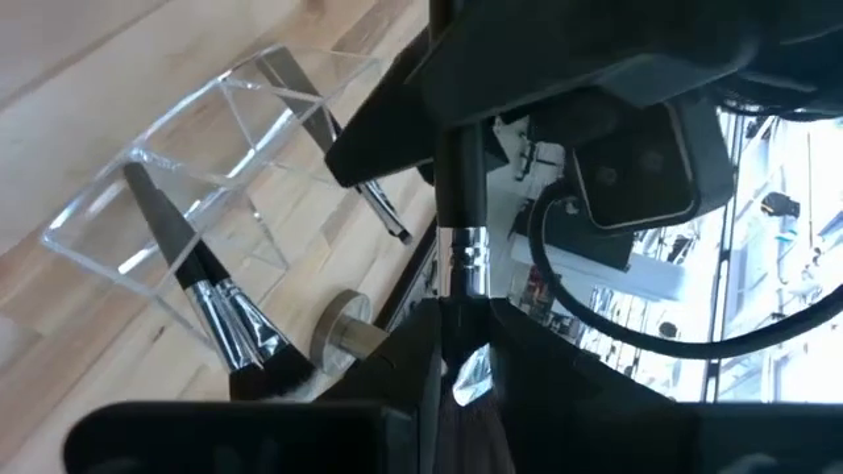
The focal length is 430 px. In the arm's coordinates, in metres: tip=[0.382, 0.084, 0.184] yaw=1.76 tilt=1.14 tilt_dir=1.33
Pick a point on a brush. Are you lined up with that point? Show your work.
Brush: at (215, 311)
Spot straight below the gripper: (17, 134)
Error right in the image ≈ 0.000 m
Error up in the image ≈ -0.072 m
Image right, in the arm's axes = (cos(yaw), sin(yaw)) = (cos(1.76), sin(1.76)) = (-0.188, 0.982)
Image up, in the arm's axes = (-sin(yaw), cos(yaw)) = (-0.982, -0.188)
Move = error right · image right + error up · image up = 0.000 · (-0.188, 0.982) + (-0.072) · (-0.982, -0.188) = (0.071, 0.014) m
Target = tip + move = (0.382, 0.084) + (0.071, 0.014) = (0.453, 0.098) m
Length of the move = √(0.071² + 0.014²) = 0.072 m
Lined up (within 0.02 m)? 0.072 ≥ 0.02, so no
